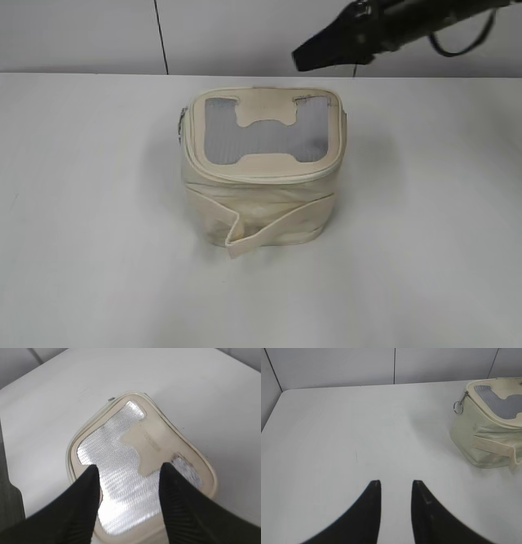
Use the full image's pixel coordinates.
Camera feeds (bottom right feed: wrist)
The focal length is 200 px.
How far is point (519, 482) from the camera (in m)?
0.41
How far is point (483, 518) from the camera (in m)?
0.35
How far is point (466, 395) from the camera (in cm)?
40.9
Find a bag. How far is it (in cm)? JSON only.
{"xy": [489, 429], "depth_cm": 36.6}
